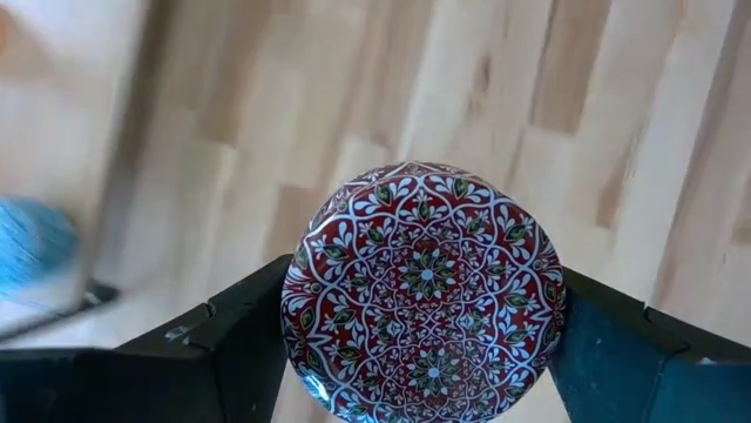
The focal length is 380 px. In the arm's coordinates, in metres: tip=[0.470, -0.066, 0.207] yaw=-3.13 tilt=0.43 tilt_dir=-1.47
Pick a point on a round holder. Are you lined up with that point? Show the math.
Round holder: at (425, 289)
Where the gripper would land: (412, 282)
Offset right in the picture: about 0.002 m
Offset up in the picture: about 0.001 m
Picture right, in the arm's axes = (cos(yaw), sin(yaw)) = (cos(-3.13), sin(-3.13)) = (-1.000, -0.012)
Picture up, in the arm's axes = (-sin(yaw), cos(yaw)) = (0.012, -1.000)
Move = offset right * picture right + offset up * picture up = 0.002 * (-1.000, -0.012) + 0.001 * (0.012, -1.000) = (-0.002, -0.001) m
Target = tip + move = (0.470, -0.066) + (-0.002, -0.001) = (0.468, -0.067) m
Distance to move = sqrt((-0.002)^2 + (-0.001)^2) = 0.002 m
Lined up (within 0.02 m)? 0.002 < 0.02, so yes
